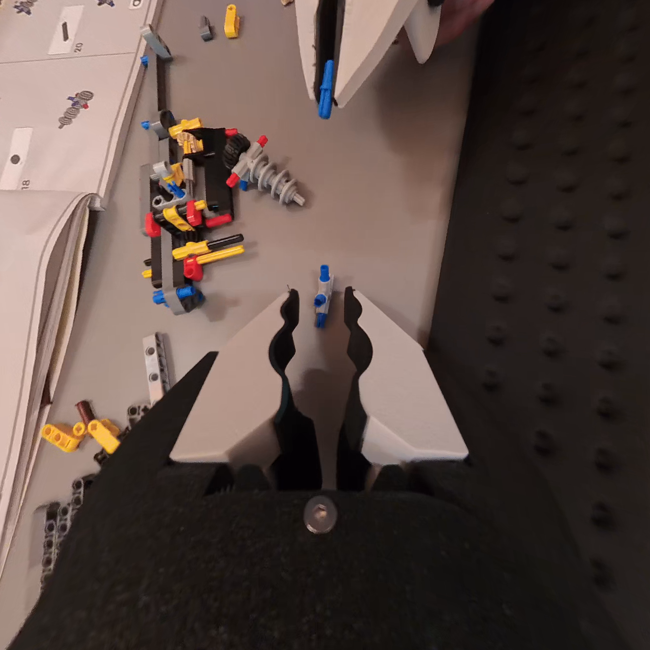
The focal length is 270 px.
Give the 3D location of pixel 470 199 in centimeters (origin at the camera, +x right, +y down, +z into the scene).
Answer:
(7.9, -6.8, 14.8)

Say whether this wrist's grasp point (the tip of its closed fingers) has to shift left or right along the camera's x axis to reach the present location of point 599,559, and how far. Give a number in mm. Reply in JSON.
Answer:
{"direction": "right", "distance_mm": 109}

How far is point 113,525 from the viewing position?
5.2 cm

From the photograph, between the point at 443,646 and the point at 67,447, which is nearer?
the point at 443,646

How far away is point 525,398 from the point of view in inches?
4.83

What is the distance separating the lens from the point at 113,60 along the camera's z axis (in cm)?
22.4

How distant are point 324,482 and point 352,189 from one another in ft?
0.579

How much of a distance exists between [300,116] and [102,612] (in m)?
0.246

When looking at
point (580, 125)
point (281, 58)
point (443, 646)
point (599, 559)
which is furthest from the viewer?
point (281, 58)

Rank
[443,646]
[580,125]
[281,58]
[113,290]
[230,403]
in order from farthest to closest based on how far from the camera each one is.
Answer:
[281,58]
[113,290]
[580,125]
[230,403]
[443,646]

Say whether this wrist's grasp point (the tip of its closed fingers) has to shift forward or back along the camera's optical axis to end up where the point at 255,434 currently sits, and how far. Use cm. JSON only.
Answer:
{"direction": "back", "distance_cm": 8.5}

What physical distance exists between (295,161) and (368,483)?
20.4cm

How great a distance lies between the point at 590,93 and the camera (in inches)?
5.83

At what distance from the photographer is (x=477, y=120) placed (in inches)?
6.22

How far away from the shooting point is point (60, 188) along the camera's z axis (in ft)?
0.661

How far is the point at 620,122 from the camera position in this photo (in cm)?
14.3

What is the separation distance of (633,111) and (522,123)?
54 mm

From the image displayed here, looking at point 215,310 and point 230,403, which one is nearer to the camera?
point 230,403

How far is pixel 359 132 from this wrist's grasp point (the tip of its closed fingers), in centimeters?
12.3

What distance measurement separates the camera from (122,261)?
0.189 metres

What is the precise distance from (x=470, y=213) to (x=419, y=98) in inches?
4.05

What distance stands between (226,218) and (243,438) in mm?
149

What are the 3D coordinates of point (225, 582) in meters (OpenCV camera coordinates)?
(-0.015, 0.040, 0.042)

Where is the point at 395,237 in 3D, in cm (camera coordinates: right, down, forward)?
(4.4, -5.4, 16.8)

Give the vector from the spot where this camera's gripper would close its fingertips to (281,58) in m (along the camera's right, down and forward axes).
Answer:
(-0.033, -0.188, 0.055)

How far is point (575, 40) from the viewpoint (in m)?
0.156

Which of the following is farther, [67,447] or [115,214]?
[115,214]
